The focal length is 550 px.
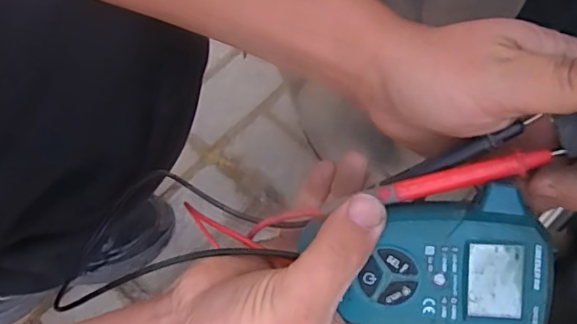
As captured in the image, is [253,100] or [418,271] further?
[253,100]

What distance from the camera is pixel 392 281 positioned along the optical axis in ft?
0.803

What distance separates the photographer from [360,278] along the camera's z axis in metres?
0.245

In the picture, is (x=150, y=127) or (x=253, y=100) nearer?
(x=150, y=127)

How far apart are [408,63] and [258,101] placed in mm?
592

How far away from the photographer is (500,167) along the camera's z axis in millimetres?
236

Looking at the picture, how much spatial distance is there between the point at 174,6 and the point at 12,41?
0.466 feet

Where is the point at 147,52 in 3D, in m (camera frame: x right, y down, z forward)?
(-0.095, -0.074, 0.376)

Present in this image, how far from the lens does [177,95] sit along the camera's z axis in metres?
0.382

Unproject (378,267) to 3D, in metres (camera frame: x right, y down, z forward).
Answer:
(0.040, 0.047, 0.245)

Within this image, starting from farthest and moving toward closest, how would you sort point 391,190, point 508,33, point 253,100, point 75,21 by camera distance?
point 253,100, point 75,21, point 391,190, point 508,33

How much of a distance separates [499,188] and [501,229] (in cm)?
1.8

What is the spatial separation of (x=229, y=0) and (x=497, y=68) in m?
0.131

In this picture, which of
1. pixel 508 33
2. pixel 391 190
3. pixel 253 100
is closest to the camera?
pixel 508 33

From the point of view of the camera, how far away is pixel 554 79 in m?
0.210

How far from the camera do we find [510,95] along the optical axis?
21.7cm

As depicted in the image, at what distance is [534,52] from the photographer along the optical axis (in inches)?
8.59

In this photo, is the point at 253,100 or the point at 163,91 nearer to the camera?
the point at 163,91

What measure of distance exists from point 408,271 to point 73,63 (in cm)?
26.2

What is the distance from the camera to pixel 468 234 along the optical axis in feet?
0.762

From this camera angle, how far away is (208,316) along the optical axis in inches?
9.22

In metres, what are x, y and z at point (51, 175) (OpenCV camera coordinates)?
(-0.170, 0.010, 0.400)
